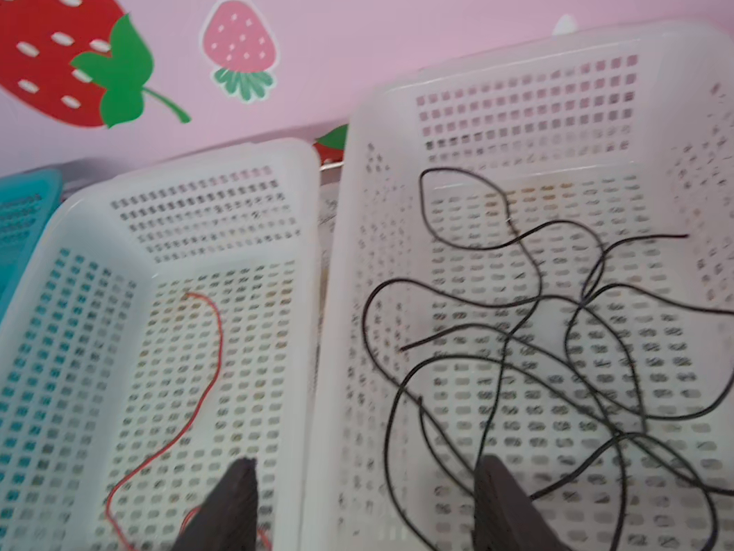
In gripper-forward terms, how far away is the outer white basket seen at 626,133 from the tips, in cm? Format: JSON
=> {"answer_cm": 30.1}
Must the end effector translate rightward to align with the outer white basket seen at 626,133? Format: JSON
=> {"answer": true}
